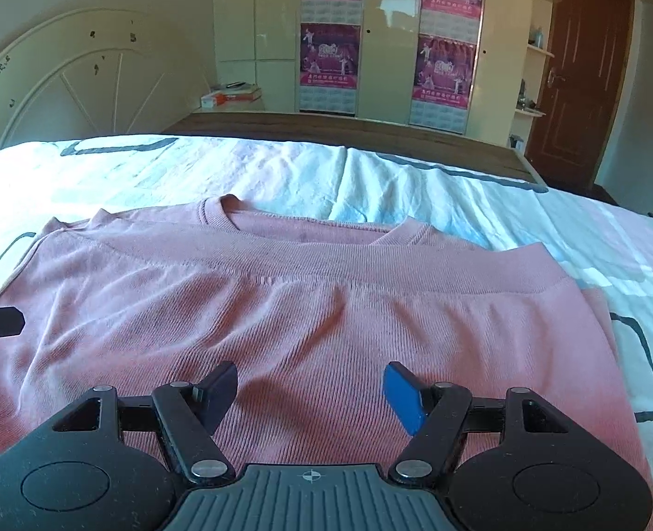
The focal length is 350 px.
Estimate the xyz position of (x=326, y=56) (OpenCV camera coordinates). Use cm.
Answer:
(1.6, -138.0, 200.4)

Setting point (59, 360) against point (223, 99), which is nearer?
point (59, 360)

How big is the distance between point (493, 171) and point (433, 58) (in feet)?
3.432

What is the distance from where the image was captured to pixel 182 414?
7.3 cm

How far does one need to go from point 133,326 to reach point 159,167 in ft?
0.949

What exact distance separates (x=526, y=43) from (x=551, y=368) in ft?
8.057

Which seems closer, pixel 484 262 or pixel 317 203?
pixel 484 262

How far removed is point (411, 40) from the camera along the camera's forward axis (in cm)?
184.6

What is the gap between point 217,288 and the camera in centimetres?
21.8

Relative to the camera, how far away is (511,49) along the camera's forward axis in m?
1.729

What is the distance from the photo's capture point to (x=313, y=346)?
0.627 ft

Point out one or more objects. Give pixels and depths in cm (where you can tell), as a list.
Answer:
- brown door (581, 78)
- pink ribbed sweatshirt (312, 315): 20.6 cm
- white headboard (69, 87): 92.6 cm
- white bedsheet (264, 171): 39.4 cm

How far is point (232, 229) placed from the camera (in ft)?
0.939

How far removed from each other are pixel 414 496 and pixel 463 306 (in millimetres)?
198

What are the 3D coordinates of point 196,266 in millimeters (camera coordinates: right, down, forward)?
(-92, 0, 237)

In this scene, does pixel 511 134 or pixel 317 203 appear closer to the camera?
pixel 317 203

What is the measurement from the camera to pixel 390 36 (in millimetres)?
1856

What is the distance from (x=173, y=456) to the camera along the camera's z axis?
0.060 meters
